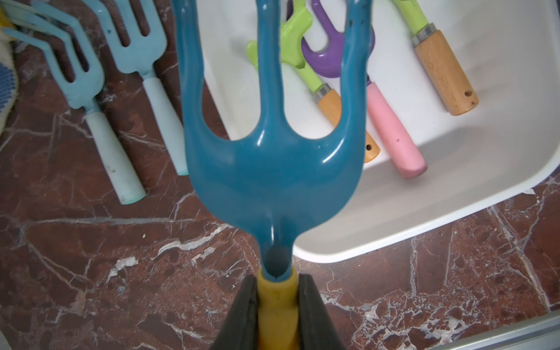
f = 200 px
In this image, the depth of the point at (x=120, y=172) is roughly 21.9 centimetres.
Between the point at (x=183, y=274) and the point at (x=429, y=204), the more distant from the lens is the point at (x=183, y=274).
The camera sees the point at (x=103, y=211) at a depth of 24.9 centimetres.
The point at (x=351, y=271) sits 24.4 centimetres from the camera.
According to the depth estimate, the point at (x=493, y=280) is 23.7 centimetres from the camera.
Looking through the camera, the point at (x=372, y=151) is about 20.1 centimetres away.
